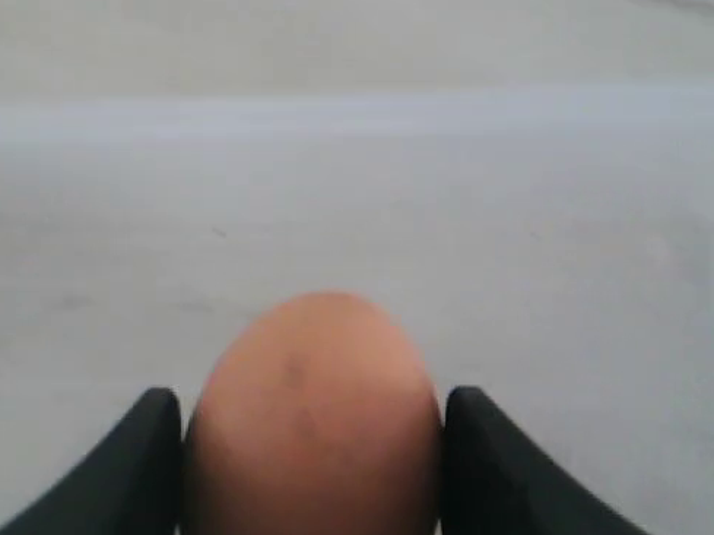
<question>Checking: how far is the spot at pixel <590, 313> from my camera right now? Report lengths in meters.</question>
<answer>About 0.170 m from the camera.</answer>
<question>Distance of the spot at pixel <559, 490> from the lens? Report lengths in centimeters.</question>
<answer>Roughly 8.7 cm.</answer>
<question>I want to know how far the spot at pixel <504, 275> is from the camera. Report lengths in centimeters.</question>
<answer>Around 17.4 cm.</answer>
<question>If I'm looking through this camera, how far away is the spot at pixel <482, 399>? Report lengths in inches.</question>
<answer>The spot at pixel <482, 399> sits about 4.5 in away.</answer>
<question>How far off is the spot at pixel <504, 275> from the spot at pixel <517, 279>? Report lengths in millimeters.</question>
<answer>My estimate is 3 mm.</answer>
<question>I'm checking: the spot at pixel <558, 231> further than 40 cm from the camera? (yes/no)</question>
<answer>no</answer>
